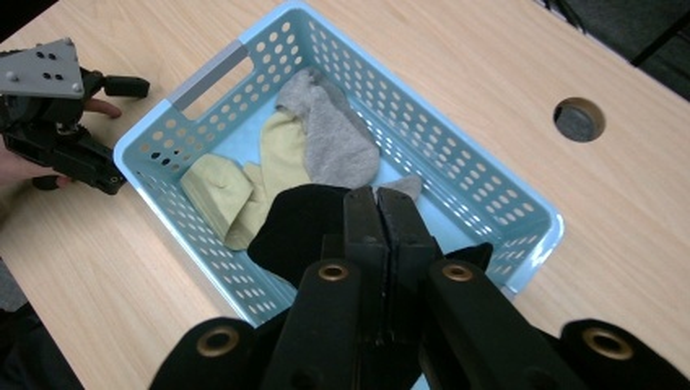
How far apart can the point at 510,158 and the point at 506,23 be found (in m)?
0.157

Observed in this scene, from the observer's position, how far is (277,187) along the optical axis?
0.346 meters

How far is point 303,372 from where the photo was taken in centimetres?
4.8

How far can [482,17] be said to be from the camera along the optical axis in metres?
0.389

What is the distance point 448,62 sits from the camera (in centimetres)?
37.8

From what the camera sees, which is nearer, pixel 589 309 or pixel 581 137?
pixel 589 309

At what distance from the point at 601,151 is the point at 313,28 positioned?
0.300 m

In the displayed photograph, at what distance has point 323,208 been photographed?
30.3cm

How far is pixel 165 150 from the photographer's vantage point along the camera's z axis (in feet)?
1.051

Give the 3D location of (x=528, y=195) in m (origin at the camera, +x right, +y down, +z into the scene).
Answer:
(0.133, 0.001, 0.255)

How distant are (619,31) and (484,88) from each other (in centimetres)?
108.6

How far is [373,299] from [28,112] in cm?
31.0

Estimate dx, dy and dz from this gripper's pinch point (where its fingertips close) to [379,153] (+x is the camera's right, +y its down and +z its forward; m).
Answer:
(0.027, -0.048, 0.242)

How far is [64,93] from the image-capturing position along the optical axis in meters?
0.269

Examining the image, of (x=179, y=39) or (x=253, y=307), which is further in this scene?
(x=179, y=39)

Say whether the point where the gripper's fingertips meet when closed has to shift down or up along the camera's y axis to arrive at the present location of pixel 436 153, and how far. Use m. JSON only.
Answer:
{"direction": "up", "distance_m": 0.043}

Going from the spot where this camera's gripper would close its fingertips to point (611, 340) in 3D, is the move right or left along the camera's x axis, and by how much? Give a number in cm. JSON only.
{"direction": "right", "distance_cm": 3.3}

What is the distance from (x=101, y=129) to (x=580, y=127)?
0.511 metres

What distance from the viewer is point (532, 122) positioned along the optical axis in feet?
1.161

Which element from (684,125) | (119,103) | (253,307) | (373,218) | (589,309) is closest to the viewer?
(373,218)

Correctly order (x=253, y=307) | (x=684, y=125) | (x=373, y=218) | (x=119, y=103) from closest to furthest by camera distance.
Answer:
1. (x=373, y=218)
2. (x=253, y=307)
3. (x=684, y=125)
4. (x=119, y=103)

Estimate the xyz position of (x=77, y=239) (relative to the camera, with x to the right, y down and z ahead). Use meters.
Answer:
(-0.272, 0.046, 0.358)

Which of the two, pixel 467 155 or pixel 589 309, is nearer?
pixel 467 155

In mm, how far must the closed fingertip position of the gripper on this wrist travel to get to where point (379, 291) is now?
35

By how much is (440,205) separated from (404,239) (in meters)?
0.267

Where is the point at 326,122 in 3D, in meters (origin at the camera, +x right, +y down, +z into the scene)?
(-0.018, -0.071, 0.349)

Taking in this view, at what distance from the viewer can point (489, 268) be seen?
0.286 meters
